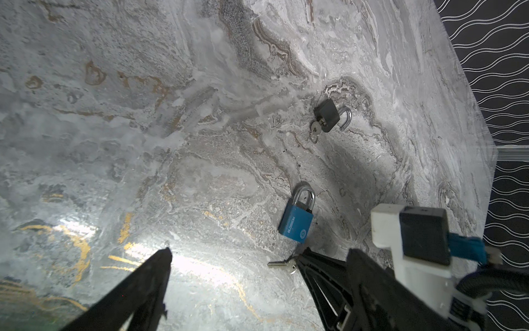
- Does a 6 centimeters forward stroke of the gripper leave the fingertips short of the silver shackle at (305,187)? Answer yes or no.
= Yes.
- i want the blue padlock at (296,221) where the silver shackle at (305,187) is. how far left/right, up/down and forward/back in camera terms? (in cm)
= right: 1.4 / up: 3.4 / forward: 1.4
